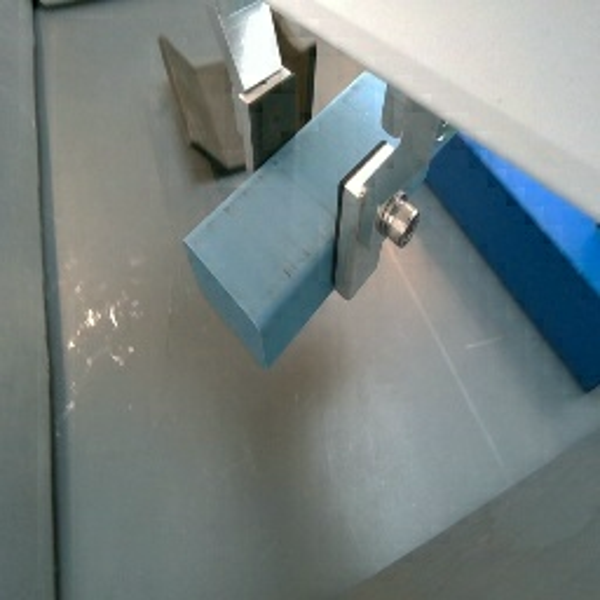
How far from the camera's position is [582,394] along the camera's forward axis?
0.804ft

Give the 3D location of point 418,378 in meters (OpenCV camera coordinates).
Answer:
(0.084, 0.040, 0.246)

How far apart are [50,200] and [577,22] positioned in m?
0.346

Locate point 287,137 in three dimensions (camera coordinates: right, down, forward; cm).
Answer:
(-0.2, -4.7, 14.2)

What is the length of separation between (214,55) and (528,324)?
1.167ft

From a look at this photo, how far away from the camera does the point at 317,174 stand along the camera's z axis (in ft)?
0.429

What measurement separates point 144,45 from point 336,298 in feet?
1.015

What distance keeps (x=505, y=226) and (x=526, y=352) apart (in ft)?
0.228

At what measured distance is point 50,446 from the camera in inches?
8.30

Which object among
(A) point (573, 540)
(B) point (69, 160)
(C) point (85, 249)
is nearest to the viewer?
(A) point (573, 540)

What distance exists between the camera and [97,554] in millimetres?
195

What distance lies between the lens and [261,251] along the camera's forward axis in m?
0.118

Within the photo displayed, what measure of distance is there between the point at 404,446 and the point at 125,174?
0.274 metres

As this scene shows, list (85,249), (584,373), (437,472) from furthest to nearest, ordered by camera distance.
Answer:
(85,249), (584,373), (437,472)

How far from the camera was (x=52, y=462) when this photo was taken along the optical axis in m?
0.214

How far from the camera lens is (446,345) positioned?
0.842 ft

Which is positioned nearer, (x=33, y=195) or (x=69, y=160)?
(x=33, y=195)

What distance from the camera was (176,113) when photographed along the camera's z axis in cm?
34.9

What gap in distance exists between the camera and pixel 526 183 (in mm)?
256

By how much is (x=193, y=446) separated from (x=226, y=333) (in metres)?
0.060

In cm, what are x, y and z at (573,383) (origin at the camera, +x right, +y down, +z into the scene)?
(19.2, 4.3, 24.8)

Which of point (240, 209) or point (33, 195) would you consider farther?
point (33, 195)

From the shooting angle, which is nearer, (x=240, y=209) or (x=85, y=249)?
(x=240, y=209)
